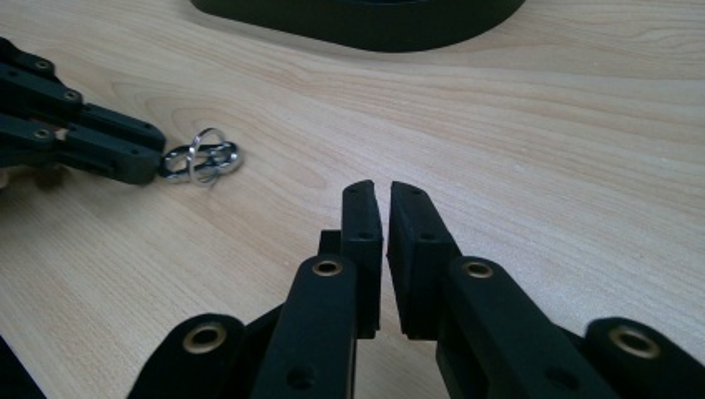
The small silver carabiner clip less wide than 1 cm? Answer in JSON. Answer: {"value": false}
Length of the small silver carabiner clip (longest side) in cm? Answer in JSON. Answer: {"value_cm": 3.8}
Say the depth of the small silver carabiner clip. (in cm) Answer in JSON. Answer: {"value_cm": 18.9}
